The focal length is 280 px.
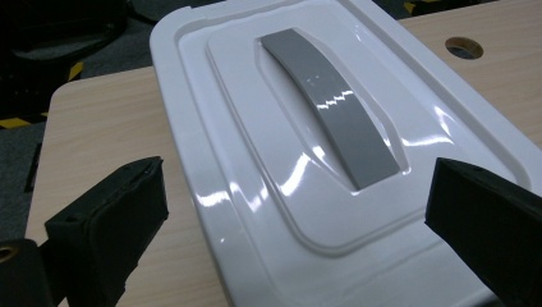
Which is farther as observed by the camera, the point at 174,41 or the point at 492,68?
the point at 492,68

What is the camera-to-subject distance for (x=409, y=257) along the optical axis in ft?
0.419

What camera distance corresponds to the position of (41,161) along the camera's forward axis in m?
0.296

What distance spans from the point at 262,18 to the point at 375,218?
167 millimetres

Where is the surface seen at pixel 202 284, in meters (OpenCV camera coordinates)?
(-0.057, 0.109, 0.230)

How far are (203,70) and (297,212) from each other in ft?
0.369

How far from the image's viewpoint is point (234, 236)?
12.5cm

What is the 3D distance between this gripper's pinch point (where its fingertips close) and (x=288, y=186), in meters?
0.031

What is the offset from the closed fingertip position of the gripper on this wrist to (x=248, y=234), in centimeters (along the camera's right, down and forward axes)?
(-2.0, 3.0, 1.4)

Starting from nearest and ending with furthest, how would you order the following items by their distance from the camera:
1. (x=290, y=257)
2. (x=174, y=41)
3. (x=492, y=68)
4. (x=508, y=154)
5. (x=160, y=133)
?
(x=290, y=257)
(x=508, y=154)
(x=174, y=41)
(x=160, y=133)
(x=492, y=68)

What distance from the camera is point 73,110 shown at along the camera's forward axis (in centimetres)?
33.2

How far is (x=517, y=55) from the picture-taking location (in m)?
0.380

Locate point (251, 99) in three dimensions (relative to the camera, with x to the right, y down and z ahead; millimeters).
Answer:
(-12, -34, 171)

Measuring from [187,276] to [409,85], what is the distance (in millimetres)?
225

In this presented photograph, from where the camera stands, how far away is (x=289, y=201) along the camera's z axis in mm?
139

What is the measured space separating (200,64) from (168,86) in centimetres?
3.0

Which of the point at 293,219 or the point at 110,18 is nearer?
the point at 293,219

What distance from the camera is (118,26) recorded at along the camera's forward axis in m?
1.433

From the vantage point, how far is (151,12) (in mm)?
1541

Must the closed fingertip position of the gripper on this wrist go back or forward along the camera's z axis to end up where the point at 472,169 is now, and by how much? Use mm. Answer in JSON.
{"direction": "back", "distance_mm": 38}

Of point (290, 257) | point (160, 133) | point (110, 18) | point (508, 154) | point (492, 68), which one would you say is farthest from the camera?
point (110, 18)

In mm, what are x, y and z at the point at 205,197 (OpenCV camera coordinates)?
(-31, 21, 133)

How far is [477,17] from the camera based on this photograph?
427 mm

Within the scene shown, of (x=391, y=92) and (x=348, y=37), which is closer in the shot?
(x=391, y=92)

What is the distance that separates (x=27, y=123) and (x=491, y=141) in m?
1.503

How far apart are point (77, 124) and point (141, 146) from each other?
0.089 meters

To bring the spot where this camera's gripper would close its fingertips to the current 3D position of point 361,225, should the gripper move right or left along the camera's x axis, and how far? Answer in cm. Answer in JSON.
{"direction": "right", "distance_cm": 3.4}
